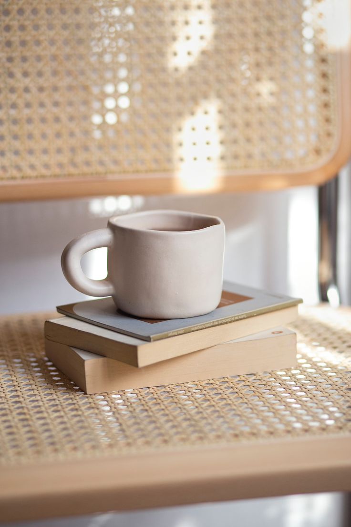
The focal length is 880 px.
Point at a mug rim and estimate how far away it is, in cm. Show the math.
Location: (163, 212)
Edges: (108, 221), (222, 221)
Size in pixels = 222 - 108 = 114 px
Real size ≈ 9.0 cm
Distance from the camera = focal length · real size / size in pixels = 880 · 9.0 / 114 = 69.5 cm
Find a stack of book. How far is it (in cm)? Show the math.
Location: (173, 341)
Edges: (46, 351), (293, 332)
Size in pixels = √((293 - 46)² + (351 - 332)²) = 248 px
Real size ≈ 18.7 cm
Distance from the camera = focal length · real size / size in pixels = 880 · 18.7 / 248 = 66.4 cm
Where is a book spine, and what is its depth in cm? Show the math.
Location: (223, 320)
Edges: (150, 338), (299, 302)
Size in pixels = √((299 - 150)² + (338 - 302)²) = 153 px
Real size ≈ 11.5 cm
Distance from the camera = focal length · real size / size in pixels = 880 · 11.5 / 153 = 66.1 cm
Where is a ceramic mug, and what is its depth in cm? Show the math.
Location: (154, 262)
Edges: (61, 262), (222, 264)
Size in pixels = √((222 - 61)² + (264 - 262)²) = 161 px
Real size ≈ 12.2 cm
Distance from the camera = focal length · real size / size in pixels = 880 · 12.2 / 161 = 66.7 cm
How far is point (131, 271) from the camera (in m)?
0.665
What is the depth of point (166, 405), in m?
0.632
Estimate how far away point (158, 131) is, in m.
0.880
